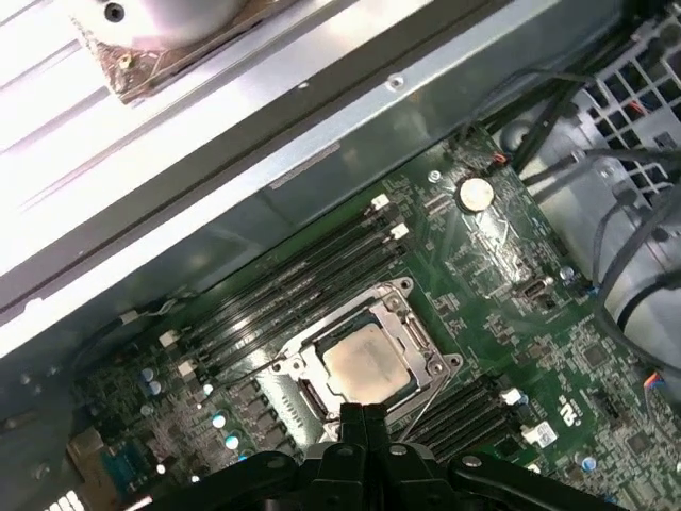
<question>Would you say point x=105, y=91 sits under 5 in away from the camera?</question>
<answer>no</answer>
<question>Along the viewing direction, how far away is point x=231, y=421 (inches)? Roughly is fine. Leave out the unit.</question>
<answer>10</answer>
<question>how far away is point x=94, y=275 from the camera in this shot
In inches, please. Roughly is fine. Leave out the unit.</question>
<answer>4</answer>
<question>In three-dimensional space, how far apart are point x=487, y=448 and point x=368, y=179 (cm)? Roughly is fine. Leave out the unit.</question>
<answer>17</answer>
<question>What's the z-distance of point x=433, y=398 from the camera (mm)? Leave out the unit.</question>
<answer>254</answer>
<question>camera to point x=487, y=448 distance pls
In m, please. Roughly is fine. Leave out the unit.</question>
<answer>0.24</answer>
